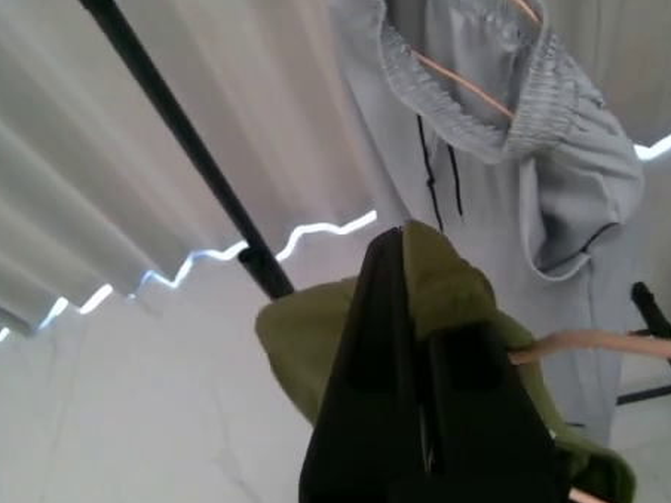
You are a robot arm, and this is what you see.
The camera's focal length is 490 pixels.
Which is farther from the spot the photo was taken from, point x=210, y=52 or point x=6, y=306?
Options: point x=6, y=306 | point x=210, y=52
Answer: point x=6, y=306
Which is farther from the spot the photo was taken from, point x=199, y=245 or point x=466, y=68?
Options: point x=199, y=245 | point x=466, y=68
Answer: point x=199, y=245
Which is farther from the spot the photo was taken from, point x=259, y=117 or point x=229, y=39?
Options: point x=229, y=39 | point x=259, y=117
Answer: point x=259, y=117
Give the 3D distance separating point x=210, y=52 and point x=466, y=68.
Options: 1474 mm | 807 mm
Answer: 807 mm
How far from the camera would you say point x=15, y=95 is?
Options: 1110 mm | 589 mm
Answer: 1110 mm
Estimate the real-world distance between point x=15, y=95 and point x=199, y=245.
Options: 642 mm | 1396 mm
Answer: 642 mm
